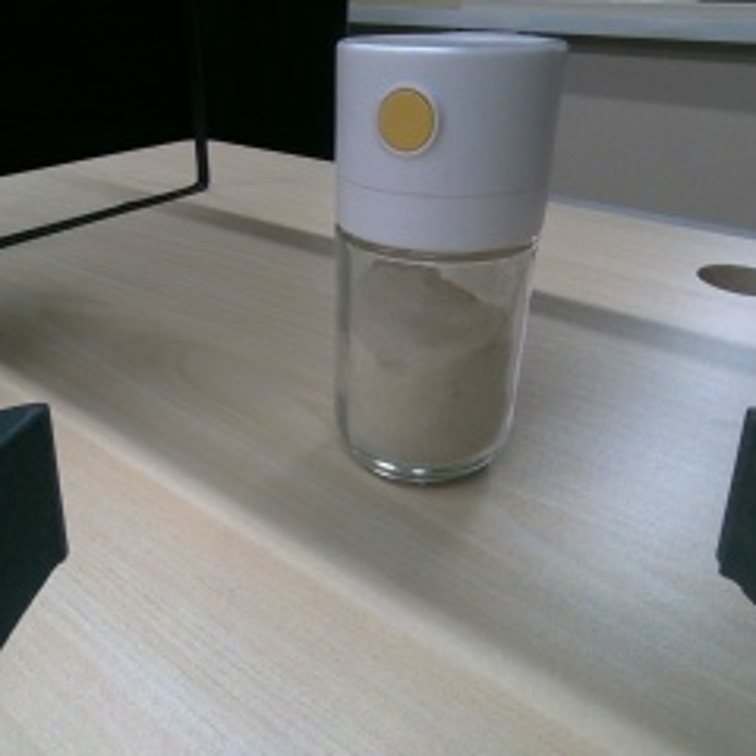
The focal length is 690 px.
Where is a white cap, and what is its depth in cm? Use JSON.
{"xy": [445, 96], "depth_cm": 18.3}
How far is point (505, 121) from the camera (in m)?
0.186
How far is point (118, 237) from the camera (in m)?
0.488
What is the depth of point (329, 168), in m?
0.666
